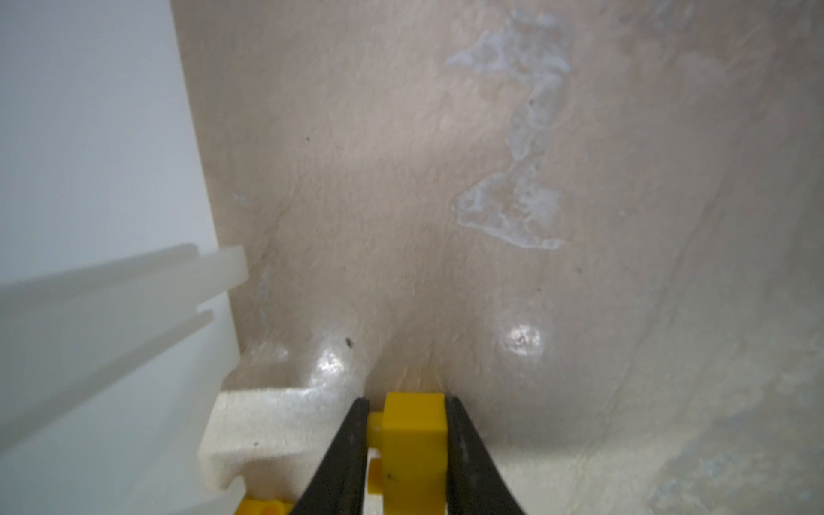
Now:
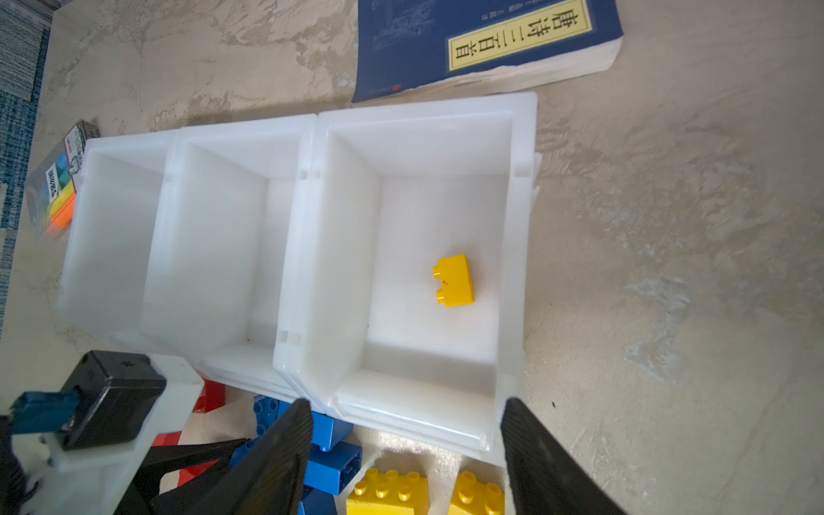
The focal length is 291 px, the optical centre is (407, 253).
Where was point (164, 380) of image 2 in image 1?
moved
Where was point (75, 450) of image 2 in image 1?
out of view
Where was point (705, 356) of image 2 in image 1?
[595, 180]
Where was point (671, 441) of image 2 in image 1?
[542, 347]
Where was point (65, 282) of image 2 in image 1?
out of view
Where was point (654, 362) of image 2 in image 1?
[511, 215]
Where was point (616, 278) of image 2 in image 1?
[428, 46]
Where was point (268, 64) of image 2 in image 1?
out of view
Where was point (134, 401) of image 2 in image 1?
moved
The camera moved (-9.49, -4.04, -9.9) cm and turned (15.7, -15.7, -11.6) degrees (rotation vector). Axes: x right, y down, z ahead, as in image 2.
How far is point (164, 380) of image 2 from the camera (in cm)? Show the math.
In image 1: it moved, so can't triangulate
Estimated depth ≈ 14.5 cm
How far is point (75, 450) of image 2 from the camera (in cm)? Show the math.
In image 1: out of view, so can't triangulate
Estimated depth ≈ 12.7 cm
